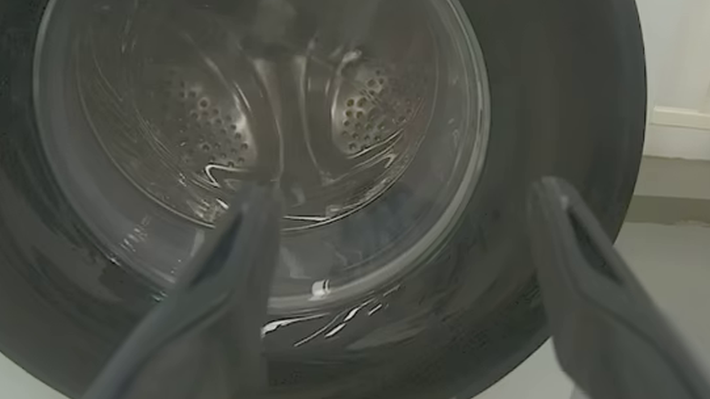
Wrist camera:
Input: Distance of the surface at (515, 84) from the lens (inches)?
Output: ~17.1 inches
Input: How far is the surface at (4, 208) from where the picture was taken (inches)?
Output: ~17.6 inches
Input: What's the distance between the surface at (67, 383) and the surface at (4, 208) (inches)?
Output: ~5.5 inches
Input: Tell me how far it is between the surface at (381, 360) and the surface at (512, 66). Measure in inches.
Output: ~9.8 inches
